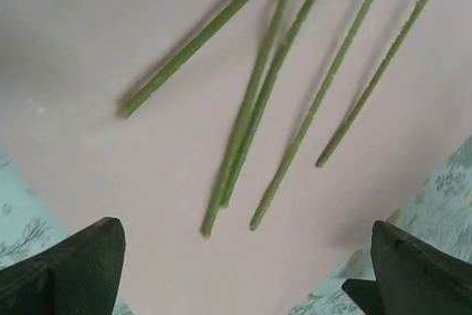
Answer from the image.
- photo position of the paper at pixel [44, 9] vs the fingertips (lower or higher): higher
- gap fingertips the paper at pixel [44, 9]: 0.11 meters
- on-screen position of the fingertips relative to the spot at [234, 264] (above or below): above
